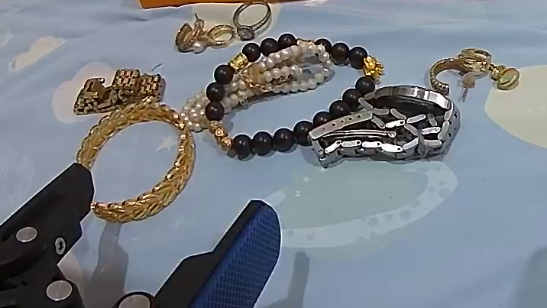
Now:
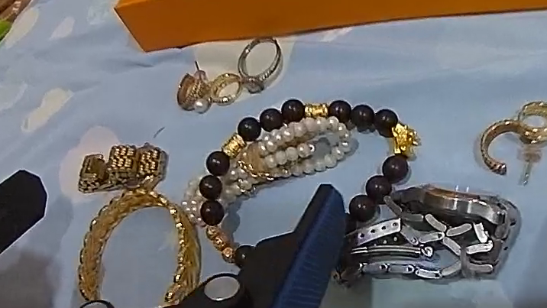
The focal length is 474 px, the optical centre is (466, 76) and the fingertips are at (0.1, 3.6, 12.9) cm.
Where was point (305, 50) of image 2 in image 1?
[291, 11]
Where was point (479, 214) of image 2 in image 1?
[433, 101]
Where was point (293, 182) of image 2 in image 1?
[280, 97]
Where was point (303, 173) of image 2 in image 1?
[290, 91]
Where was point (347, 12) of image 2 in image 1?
out of view
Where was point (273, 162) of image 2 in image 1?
[270, 76]
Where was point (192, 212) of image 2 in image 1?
[191, 119]
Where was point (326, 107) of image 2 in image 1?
[313, 42]
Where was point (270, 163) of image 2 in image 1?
[267, 77]
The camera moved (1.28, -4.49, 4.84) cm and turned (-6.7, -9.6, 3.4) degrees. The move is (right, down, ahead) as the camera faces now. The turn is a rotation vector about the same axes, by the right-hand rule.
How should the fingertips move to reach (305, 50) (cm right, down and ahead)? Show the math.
In image 1: (291, 11)
Lens distortion: small
Without the rotation = (291, 11) rotated by (6.7, 9.6, -3.4) degrees = (369, -34)
Disparity in y = -34 − 50 = -84 px
Pixels from centre = -34 − 76 = -110 px
Depth = (focal length × move down − pixels from centre × move ahead) ÷ disparity = (474 × (-4.49) − (-110) × 4.84) ÷ (-84) = (-2128.26 − (-532.4)) ÷ (-84) = -1595.86 ÷ (-84) = 19.0 cm
Right of the camera ≈ -6.7 cm
Down from the camera ≈ -1.1 cm
Offset = (right, down, depth) − fingertips = (-6.7, -1.1, 19.0) − (0.1, 3.6, 12.9) = (-6.8, -4.7, 6.1) cm
If I closed now, would that point be between the fingertips? no
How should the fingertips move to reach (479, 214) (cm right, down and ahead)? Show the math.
In image 1: (433, 101)
Lens distortion: small
Without the rotation = (433, 101) rotated by (6.7, 9.6, -3.4) degrees = (513, 45)
Disparity in y = 45 − 214 = -169 px
Pixels from centre = 45 − 76 = -31 px
Depth = (focal length × move down − pixels from centre × move ahead) ÷ disparity = (474 × (-4.49) − (-31) × 4.84) ÷ (-169) = (-2128.26 − (-150.04)) ÷ (-169) = -1978.22 ÷ (-169) = 11.7 cm
Right of the camera = (x − centre x) × depth ÷ focal length = (479 − 466) × 11.7 ÷ 474 = 0.3 cm
Down from the camera = (y − centre y) × depth ÷ focal length = (214 − 76) × 11.7 ÷ 474 = 3.4 cm
Offset = (right, down, depth) − fingertips = (0.3, 3.4, 11.7) − (0.1, 3.6, 12.9) = (0.2, -0.2, -1.2) cm
If I closed now, would that point be between the fingertips? yes
